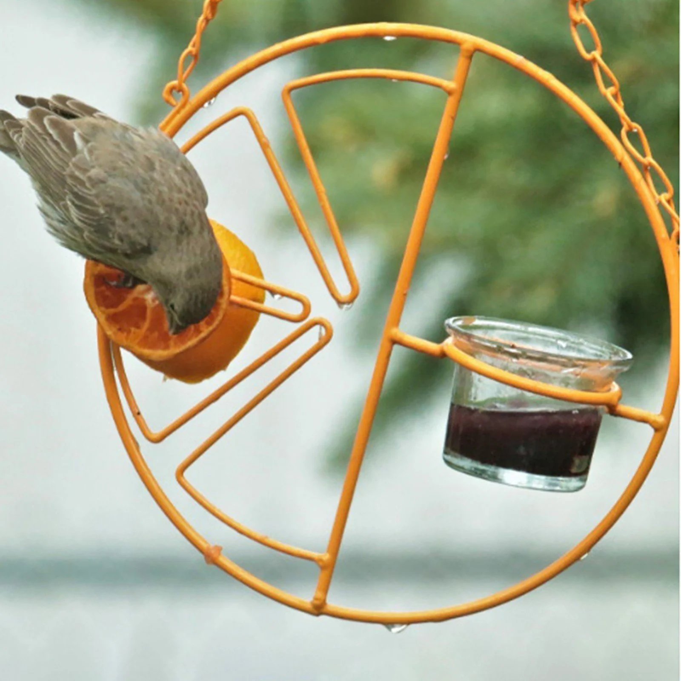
1. Teleop here, how wide is the orange slice at pixel 151,321 so I can set the jaws?
approximately 5.9 cm
2. How wide do my fingers need to spread to hold the orange painted metal rod at pixel 394,322?
approximately 0.4 cm
3. Measure the orange painted metal rod at pixel 394,322 to the orange slice at pixel 151,321, straight line.
approximately 9.8 cm
4. Can you estimate how wide the glass cup at pixel 523,415 actually is?
approximately 5.6 cm
5. Next: overall length of the orange painted metal rod at pixel 394,322.
approximately 19.4 cm
6. In the real world, how long is the dark purple jelly at pixel 526,439?
approximately 5.1 cm
